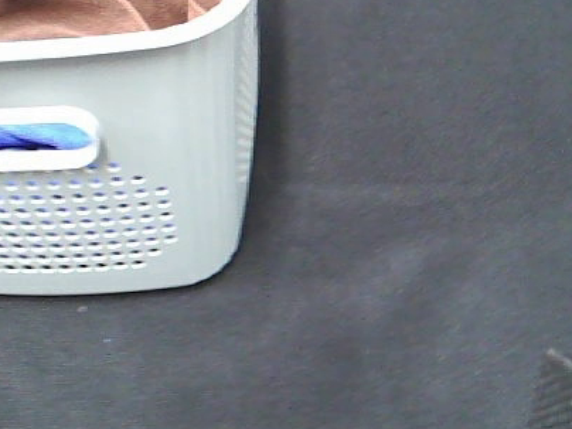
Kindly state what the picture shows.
The picture shows part of a light grey plastic basket containing fabric, resting on a dark grey surface.
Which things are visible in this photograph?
A pale grey perforated basket holding brown and blue fabric, a dark grey surface, and part of a dark ridged object at the lower right edge are visible.
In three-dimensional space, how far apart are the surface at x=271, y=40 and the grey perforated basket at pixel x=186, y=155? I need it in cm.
28.5 cm or so.
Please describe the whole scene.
A light grey plastic basket with a perforated side and a white-rimmed handle opening stands at the upper left on a dark grey surface. Brown fabric shows at its top, and blue material is visible through the handle opening. The rest of the surface is largely empty, apart from a dark ridged tip at the lower right edge.
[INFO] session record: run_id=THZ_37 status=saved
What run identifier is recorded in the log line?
THZ_37
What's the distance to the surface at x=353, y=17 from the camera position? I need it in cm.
61.3 cm.
